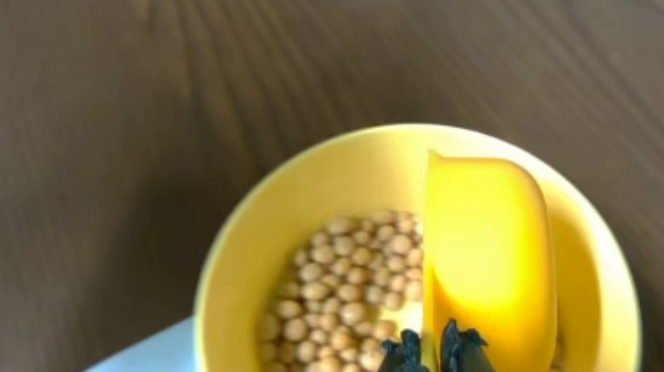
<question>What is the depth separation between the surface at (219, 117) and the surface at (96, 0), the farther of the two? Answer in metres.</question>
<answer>0.058 m</answer>
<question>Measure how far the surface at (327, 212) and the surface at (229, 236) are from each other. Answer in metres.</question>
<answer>0.035 m</answer>
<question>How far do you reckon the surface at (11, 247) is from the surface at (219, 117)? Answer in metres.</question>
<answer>0.108 m</answer>
